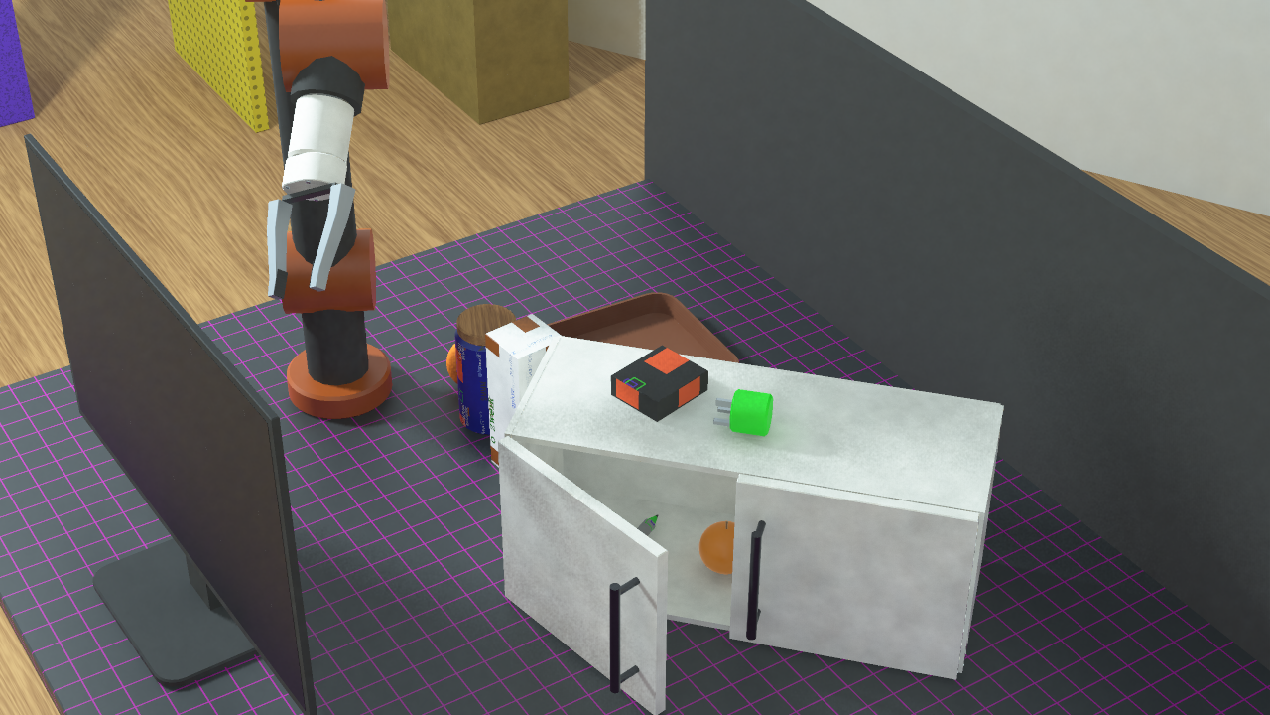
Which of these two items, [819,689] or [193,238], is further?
[193,238]

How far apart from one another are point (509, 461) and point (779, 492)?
287mm

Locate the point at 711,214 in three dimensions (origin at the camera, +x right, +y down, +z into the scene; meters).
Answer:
(0.111, -0.205, 2.816)

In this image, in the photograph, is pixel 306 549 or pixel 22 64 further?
pixel 22 64

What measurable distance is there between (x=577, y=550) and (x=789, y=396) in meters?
0.293

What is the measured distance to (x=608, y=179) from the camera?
4773 mm

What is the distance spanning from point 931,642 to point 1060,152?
2.970m

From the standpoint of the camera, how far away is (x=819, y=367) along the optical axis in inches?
100.41

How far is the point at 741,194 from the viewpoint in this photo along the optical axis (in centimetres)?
272.7

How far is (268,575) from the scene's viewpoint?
1.878m

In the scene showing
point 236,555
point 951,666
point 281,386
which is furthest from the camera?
point 281,386

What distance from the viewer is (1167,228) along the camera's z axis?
6.693 feet

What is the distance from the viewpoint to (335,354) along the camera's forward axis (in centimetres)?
242.7

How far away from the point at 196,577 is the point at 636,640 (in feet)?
1.676

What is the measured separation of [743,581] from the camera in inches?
82.02

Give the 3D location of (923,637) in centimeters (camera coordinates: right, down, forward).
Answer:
(30.4, 29.5, 206.3)

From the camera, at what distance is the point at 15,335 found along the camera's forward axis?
4.225m
